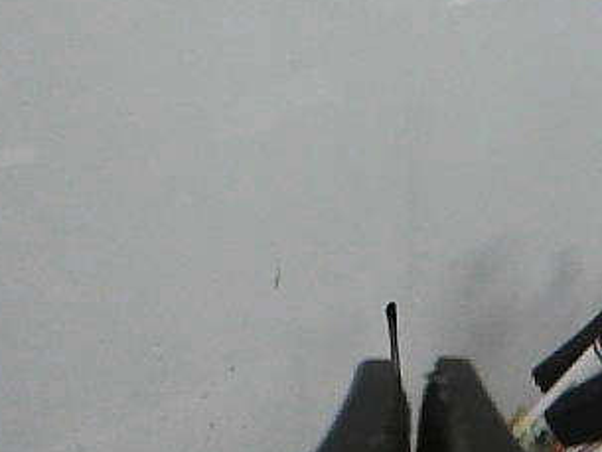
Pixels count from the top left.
[request] Please determine how far apart pixel (350, 352) and pixel (306, 113) are. I need it in cm. Roughly is fine. Spell it out.
[reply] Ten centimetres
[request] For this photo, is pixel (170, 437) or pixel (579, 139) closer to the camera?
[reply] Pixel (170, 437)
[request] Calculate the distance from pixel (170, 437) to pixel (143, 111). I need it in cm. Roughly is fine. Spell it out.
[reply] Eleven centimetres
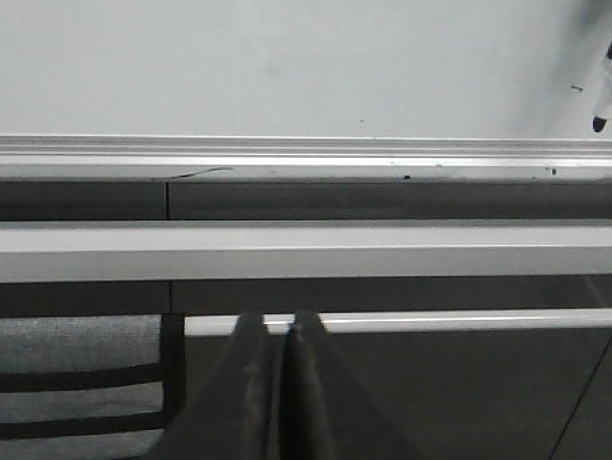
[request] Please determine how far apart pixel (297, 2) and pixel (203, 218) are. I need it in cm. Roughly is fine. Spell it out.
[reply] Eleven centimetres
[request] For this photo, is pixel (297, 2) or pixel (461, 268) closer to the camera?
[reply] Pixel (297, 2)
[request] Calculate the distance from pixel (461, 268) to pixel (520, 29). I need it in cm. Roughly is fine. Spell it out.
[reply] Twelve centimetres
